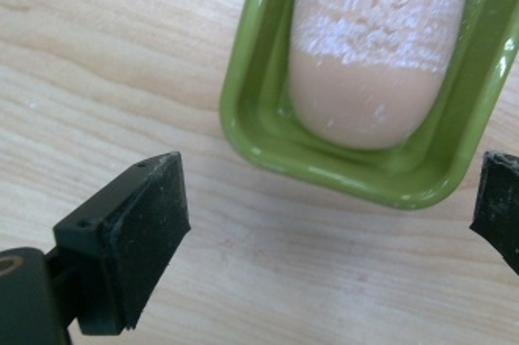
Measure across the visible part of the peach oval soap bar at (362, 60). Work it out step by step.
True size ≈ 5.5 cm
Edge pixels: (289, 60), (447, 60)
Size in the image = 447 − 289 = 158 px
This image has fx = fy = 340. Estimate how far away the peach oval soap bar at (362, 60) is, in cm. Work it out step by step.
Depth = focal length × true size ÷ size in the image = 340 × 5.5 ÷ 158 = 11.8 cm
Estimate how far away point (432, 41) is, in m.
0.112
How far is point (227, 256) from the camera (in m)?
0.173
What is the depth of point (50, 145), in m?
0.163
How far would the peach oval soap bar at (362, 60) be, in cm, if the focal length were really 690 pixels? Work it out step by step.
Depth = focal length × true size ÷ size in the image = 690 × 5.5 ÷ 158 = 24.0 cm
